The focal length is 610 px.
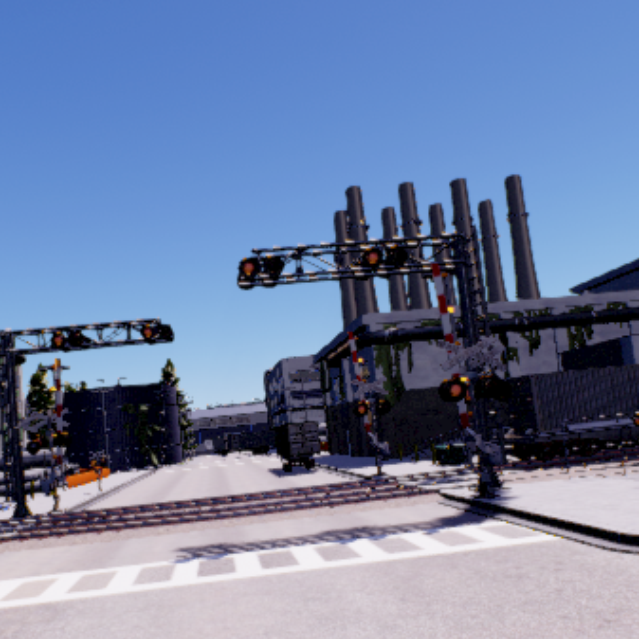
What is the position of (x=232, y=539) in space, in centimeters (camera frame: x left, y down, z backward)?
(255, 643, -1674)

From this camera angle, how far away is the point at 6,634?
917cm

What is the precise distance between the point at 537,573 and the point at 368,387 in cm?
2102

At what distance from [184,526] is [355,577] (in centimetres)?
1015

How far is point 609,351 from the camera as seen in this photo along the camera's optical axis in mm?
41963

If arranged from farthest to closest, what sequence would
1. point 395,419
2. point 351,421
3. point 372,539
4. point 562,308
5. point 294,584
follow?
point 351,421, point 562,308, point 395,419, point 372,539, point 294,584

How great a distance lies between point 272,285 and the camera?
21192mm

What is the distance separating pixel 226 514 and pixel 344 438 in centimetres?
3937

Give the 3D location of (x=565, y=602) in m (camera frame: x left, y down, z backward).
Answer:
(-3.59, 4.19, -8.82)

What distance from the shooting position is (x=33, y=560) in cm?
1608

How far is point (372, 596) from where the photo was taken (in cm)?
984

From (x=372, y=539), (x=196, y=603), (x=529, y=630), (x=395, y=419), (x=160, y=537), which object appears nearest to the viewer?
(x=529, y=630)

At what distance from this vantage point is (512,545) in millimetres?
12964

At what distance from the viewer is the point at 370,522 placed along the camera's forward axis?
17658 mm

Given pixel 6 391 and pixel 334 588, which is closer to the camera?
pixel 334 588

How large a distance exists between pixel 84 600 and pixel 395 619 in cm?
640

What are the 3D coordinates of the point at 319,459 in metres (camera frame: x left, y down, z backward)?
(0.14, 12.96, -53.95)

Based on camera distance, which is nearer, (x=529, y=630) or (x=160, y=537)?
(x=529, y=630)

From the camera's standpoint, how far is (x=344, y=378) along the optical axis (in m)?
54.7

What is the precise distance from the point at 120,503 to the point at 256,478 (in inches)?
448

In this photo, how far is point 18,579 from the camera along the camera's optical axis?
13.6 m

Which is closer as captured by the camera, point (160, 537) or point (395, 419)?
point (160, 537)

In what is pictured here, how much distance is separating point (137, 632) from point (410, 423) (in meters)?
37.4
